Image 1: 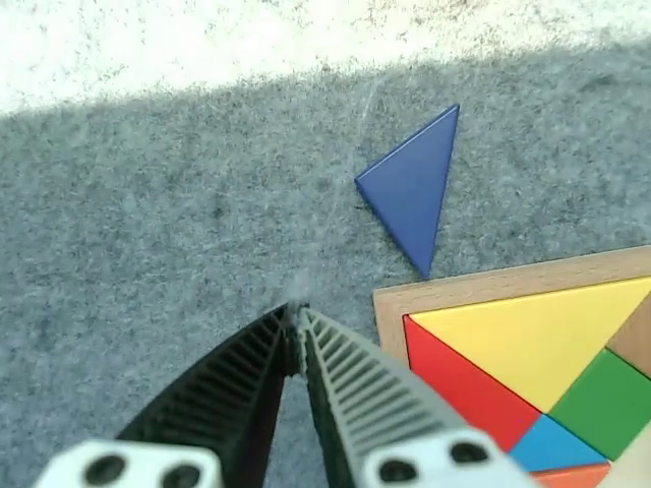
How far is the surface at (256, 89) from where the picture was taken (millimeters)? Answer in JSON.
{"value_mm": 180}
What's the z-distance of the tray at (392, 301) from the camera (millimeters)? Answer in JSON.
{"value_mm": 182}
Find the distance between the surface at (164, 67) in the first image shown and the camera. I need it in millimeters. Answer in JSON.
{"value_mm": 180}
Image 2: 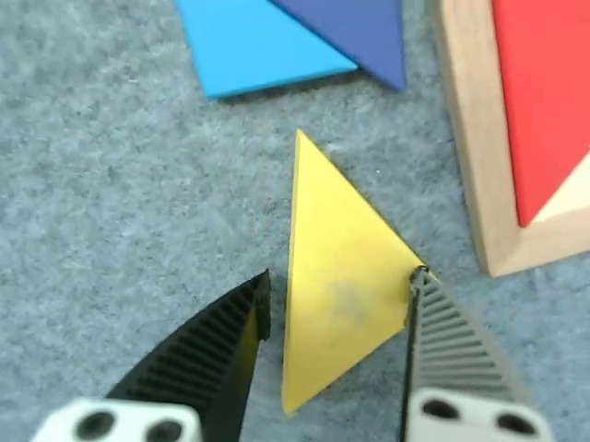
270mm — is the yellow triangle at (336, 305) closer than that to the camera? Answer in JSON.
{"value": true}
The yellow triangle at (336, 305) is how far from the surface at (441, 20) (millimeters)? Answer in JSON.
{"value_mm": 82}
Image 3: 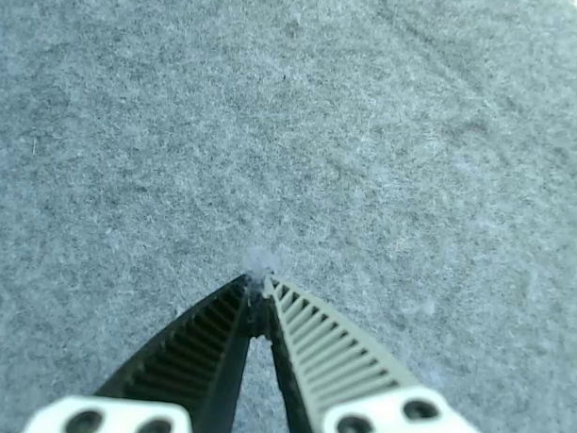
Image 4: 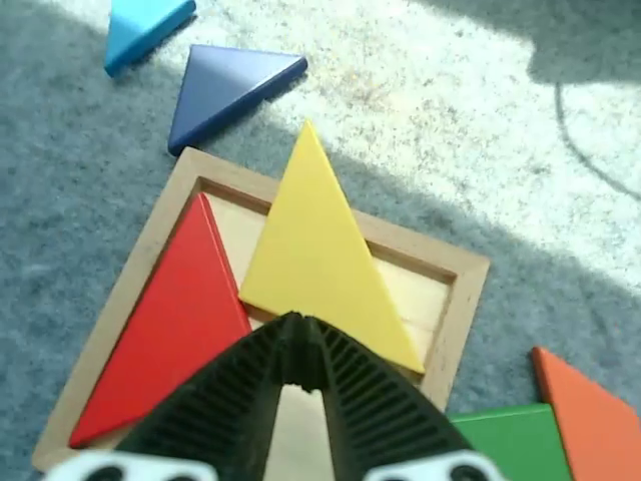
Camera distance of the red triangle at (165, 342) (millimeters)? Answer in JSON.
{"value_mm": 156}
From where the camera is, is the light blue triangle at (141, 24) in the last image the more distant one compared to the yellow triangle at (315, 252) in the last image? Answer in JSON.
{"value": true}
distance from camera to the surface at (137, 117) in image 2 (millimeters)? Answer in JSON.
{"value_mm": 109}
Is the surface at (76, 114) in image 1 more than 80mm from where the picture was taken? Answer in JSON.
{"value": true}
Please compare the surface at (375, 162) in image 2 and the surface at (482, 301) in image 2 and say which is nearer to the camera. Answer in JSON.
{"value": "surface at (375, 162) in image 2"}
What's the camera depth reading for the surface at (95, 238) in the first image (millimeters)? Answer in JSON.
{"value_mm": 193}
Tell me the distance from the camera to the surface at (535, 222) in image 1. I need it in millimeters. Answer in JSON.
{"value_mm": 181}
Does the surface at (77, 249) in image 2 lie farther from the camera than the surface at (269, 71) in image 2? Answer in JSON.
{"value": true}
